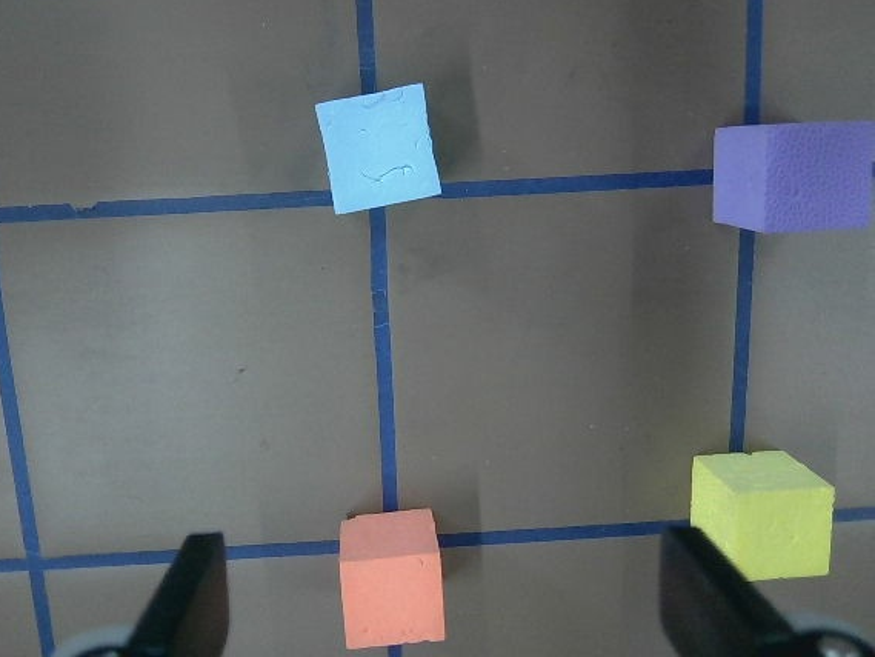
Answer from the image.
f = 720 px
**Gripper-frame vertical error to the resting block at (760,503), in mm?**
down by 102

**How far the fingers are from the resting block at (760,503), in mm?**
352

